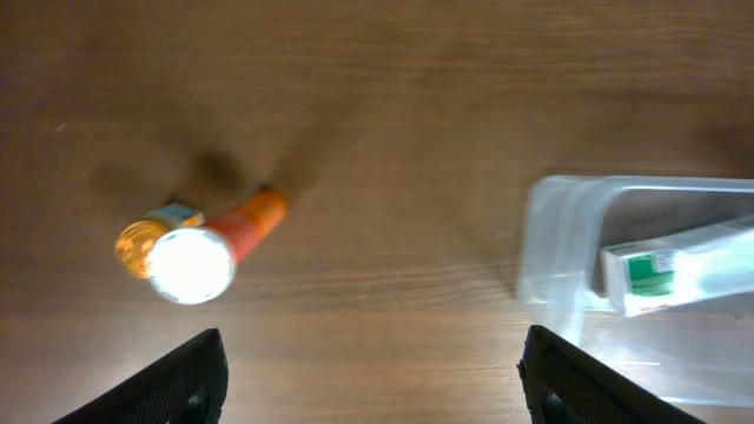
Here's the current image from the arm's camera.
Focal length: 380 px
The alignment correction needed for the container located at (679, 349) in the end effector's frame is 26.2 cm to the right and 17.8 cm down.
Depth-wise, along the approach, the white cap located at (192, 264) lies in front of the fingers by 7.0 cm.
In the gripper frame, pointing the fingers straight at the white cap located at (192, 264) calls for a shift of 8.1 cm to the left and 2.2 cm down.
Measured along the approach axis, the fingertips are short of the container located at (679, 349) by 17.3 cm.
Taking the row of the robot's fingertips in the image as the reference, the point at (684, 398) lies below it.
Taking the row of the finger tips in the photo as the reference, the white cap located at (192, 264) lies above it.
